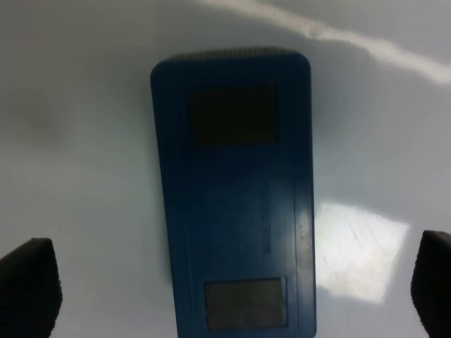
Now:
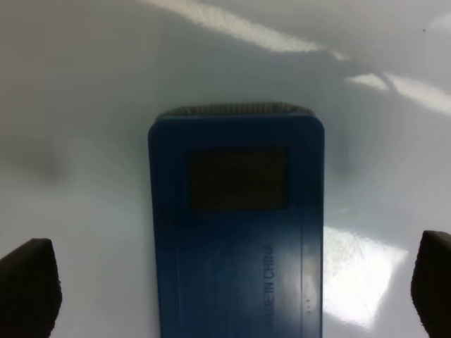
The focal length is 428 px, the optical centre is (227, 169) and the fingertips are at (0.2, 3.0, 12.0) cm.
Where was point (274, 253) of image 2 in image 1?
[269, 186]
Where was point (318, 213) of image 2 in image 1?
[307, 151]
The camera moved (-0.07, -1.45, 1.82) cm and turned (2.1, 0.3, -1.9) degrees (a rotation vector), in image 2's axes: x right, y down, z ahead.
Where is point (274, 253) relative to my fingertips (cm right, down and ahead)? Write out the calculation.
Match in image 1: (269, 186)
Lens distortion: small
With the camera's turn undone = (269, 186) rotated by (-2.1, -0.3, 1.9) degrees = (266, 203)
Disparity in y = 203 - 253 = -50 px
Pixels from centre = 203 - 169 = 34 px
Depth = (focal length * move down - pixels from centre * move ahead) / disparity = (428 * (-1.45) - 34 * 1.82) / (-50) = (-620.6 - 61.88) / (-50) = -682.48 / (-50) = 13.6 cm
Right of the camera = (x - centre x) * depth / focal length = (274 - 227) * 13.6 / 428 = 1.5 cm
Down from the camera = (y - centre y) * depth / focal length = (253 - 169) * 13.6 / 428 = 2.7 cm
Offset = (right, down, depth) - fingertips = (1.5, 2.7, 13.6) - (0.2, 3.0, 12.0) = (1.3, -0.3, 1.6) cm
Would the fingertips close on that exact spot? no
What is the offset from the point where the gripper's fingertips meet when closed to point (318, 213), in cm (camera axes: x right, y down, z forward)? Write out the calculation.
Match in image 1: (307, 151)
Lens distortion: small
With the camera's turn undone = (307, 151) rotated by (-2.1, -0.3, 1.9) degrees = (305, 169)
Disparity in y = 169 - 213 = -44 px
Pixels from centre = 169 - 169 = 0 px
Depth = (focal length * move down - pixels from centre * move ahead) / disparity = (428 * (-1.45) - 0 * 1.82) / (-44) = (-620.6 - 0) / (-44) = -620.6 / (-44) = 14.1 cm
Right of the camera = (x - centre x) * depth / focal length = (318 - 227) * 14.1 / 428 = 3.0 cm
Down from the camera = (y - centre y) * depth / focal length = (213 - 169) * 14.1 / 428 = 1.4 cm
Offset = (right, down, depth) - fingertips = (3.0, 1.4, 14.1) - (0.2, 3.0, 12.0) = (2.8, -1.6, 2.1) cm
Would the fingertips close on that exact spot? no
